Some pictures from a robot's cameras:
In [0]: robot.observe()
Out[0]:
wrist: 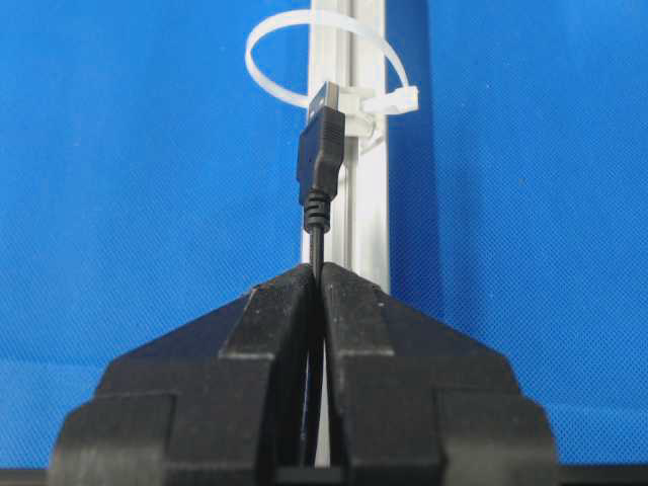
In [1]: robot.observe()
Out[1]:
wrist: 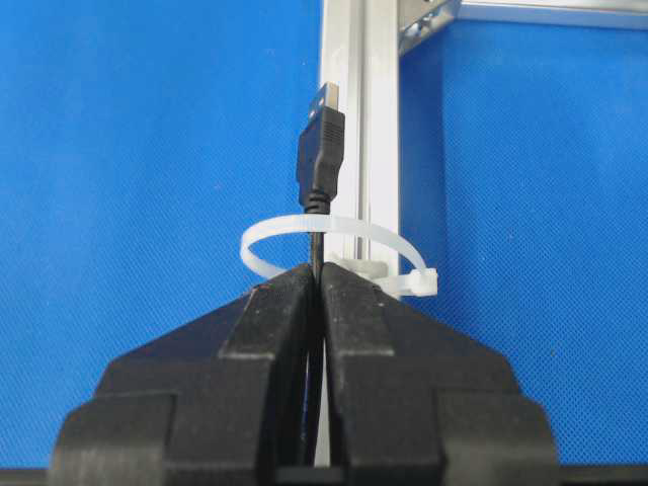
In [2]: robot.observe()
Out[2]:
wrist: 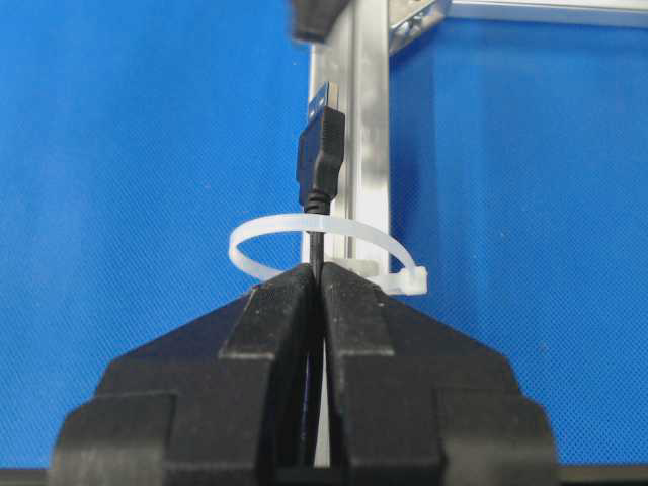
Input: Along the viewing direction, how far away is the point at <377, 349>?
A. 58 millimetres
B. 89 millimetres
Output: B. 89 millimetres
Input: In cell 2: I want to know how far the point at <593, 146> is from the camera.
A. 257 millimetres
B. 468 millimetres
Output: A. 257 millimetres
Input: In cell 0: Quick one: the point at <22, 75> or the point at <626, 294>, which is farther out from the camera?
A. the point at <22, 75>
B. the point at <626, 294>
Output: A. the point at <22, 75>
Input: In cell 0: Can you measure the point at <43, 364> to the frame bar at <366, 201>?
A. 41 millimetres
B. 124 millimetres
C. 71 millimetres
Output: B. 124 millimetres
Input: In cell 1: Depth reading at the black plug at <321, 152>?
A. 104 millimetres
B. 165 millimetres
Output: B. 165 millimetres
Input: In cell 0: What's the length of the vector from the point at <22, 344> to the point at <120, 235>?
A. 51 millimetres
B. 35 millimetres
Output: A. 51 millimetres
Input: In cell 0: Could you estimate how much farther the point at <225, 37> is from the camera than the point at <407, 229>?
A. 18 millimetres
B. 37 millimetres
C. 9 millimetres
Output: B. 37 millimetres
